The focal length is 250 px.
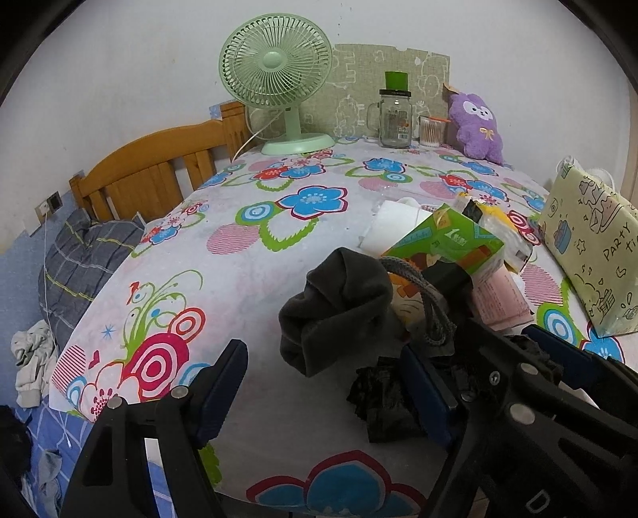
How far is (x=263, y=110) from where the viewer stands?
1.803ft

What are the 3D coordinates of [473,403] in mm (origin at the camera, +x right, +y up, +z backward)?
(49, -40, -60)

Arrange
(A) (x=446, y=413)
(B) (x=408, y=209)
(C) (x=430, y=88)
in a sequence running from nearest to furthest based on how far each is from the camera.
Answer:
(A) (x=446, y=413), (B) (x=408, y=209), (C) (x=430, y=88)

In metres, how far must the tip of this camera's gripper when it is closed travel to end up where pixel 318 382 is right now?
0.022

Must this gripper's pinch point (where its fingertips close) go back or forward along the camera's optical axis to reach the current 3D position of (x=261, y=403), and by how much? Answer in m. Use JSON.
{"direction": "back", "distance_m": 0.021}

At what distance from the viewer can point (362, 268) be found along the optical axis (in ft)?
0.304

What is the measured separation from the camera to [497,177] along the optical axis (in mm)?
348

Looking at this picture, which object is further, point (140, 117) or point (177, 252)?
point (140, 117)

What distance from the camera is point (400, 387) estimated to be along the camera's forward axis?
0.096 m

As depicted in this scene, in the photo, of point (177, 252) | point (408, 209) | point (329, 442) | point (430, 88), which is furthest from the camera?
point (430, 88)

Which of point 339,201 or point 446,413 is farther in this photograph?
point 339,201

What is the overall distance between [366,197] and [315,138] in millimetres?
325

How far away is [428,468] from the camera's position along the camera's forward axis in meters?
0.077

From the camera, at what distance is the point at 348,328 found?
9.4 cm

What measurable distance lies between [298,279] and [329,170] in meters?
0.254

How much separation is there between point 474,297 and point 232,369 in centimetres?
13.0

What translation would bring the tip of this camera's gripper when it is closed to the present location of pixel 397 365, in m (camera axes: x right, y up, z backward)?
(0.035, -0.005, 0.027)

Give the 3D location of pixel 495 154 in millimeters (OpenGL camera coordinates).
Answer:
(420, 302, -427)

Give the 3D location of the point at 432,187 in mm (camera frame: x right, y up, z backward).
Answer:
(152, 125, -295)

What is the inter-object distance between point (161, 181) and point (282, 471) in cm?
88.1

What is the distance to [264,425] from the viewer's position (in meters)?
0.100

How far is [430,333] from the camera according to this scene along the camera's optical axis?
0.373 feet

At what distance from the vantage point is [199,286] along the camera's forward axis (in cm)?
17.8

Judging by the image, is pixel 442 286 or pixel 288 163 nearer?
pixel 442 286

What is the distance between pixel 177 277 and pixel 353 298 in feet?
0.553

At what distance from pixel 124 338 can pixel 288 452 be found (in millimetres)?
148

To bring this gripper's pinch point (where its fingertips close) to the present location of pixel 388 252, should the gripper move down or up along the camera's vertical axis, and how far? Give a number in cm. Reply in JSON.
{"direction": "up", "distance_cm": 5.1}
